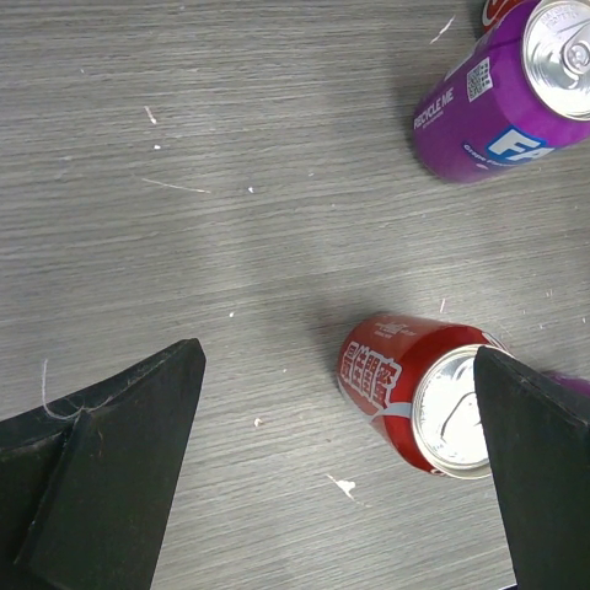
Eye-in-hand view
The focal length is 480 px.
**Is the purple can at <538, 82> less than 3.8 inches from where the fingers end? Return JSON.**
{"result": false}

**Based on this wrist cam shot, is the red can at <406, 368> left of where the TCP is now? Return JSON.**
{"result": false}

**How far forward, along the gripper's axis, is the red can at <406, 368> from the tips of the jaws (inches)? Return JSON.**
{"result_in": 0.7}

